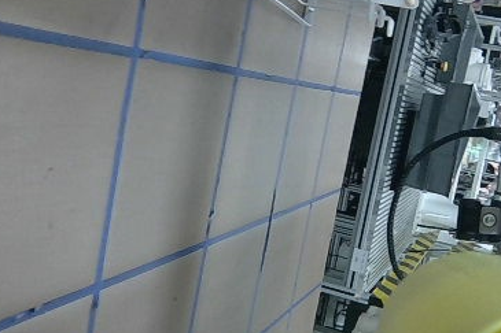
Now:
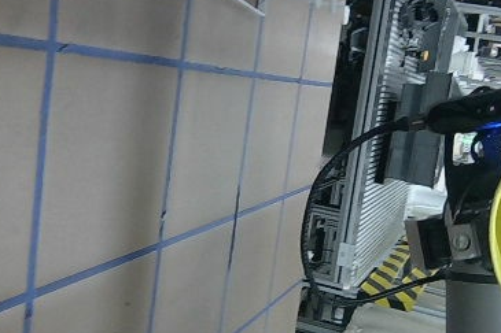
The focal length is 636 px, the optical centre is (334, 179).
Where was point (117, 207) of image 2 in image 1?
[174, 206]
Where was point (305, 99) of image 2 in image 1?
[337, 107]
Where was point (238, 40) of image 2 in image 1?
[285, 49]
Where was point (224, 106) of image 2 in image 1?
[269, 112]
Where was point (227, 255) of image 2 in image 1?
[260, 256]
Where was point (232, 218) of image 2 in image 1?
[267, 220]
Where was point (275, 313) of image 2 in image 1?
[296, 314]
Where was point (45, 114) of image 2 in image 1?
[124, 116]
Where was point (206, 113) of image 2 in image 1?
[254, 118]
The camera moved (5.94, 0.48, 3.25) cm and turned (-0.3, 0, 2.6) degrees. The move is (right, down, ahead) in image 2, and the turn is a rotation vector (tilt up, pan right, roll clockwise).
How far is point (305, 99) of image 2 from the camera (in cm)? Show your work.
Match in image 1: (337, 107)
Lens distortion: small
With the camera's turn undone = (337, 107) rotated by (0.3, 0, -2.6) degrees = (334, 104)
Shift in x = 334 − 305 = 29 px
Pixels from centre = 334 − 334 = 0 px
Depth = (focal length × move right − pixels from centre × move ahead) ÷ shift = (636 × 5.94 − 0 × 3.25) ÷ 29 = (3777.84 − 0) ÷ 29 = 3777.84 ÷ 29 = 130.3 cm
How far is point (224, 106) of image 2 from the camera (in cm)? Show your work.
Match in image 1: (269, 112)
Lens distortion: small
With the camera's turn undone = (269, 112) rotated by (0.3, 0, -2.6) degrees = (266, 112)
Shift in x = 266 − 224 = 42 px
Pixels from centre = 266 − 334 = -68 px
Depth = (focal length × move right − pixels from centre × move ahead) ÷ shift = (636 × 5.94 − (-68) × 3.25) ÷ 42 = (3777.84 − (-221)) ÷ 42 = 3998.84 ÷ 42 = 95.2 cm
